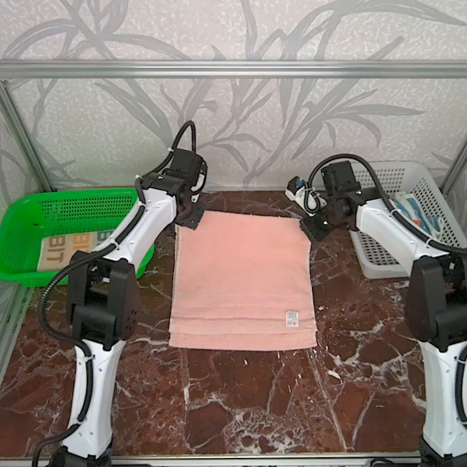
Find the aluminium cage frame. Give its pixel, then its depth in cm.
(6, 72), 95.5 cm
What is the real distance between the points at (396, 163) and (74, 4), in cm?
92.0
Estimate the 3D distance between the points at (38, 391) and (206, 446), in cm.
36.9
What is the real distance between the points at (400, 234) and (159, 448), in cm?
59.7
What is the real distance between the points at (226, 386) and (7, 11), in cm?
91.6
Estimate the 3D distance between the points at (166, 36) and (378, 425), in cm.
93.8
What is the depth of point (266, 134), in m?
1.15
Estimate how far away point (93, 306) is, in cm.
60.5
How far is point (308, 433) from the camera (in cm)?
81.6
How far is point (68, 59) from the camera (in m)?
0.97
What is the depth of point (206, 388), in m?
0.87
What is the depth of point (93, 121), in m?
1.10
